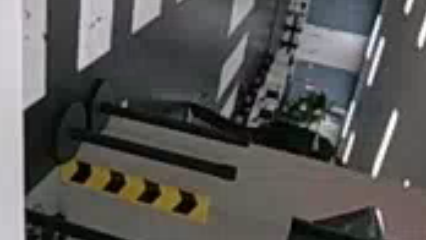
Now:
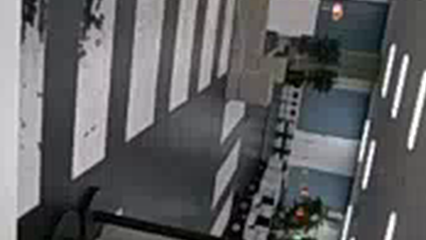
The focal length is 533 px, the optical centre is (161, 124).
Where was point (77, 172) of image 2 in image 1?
[82, 64]
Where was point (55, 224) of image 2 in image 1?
[61, 115]
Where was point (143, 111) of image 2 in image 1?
[149, 2]
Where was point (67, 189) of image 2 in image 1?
[73, 81]
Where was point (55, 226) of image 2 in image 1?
[61, 117]
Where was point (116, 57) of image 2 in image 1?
out of view
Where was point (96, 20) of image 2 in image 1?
out of view
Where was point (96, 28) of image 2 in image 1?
out of view
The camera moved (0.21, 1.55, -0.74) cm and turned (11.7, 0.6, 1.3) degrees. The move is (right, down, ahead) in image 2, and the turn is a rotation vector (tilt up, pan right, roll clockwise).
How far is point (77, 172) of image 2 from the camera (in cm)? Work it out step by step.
Same point in image 1: (82, 64)
Lens distortion: small
Corrected for the turn = (82, 64) rotated by (-11.7, -0.6, -1.3) degrees = (76, 175)
Parallax in y = 175 − 172 = 3 px, too small to triangulate
Depth ≈ 274.6 cm
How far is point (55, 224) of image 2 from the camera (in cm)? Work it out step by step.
Same point in image 1: (61, 115)
Lens distortion: small
Corrected for the turn = (61, 115) rotated by (-11.7, -0.6, -1.3) degrees = (54, 228)
Parallax in y = 228 − 224 = 4 px, too small to triangulate
Depth ≈ 260.0 cm
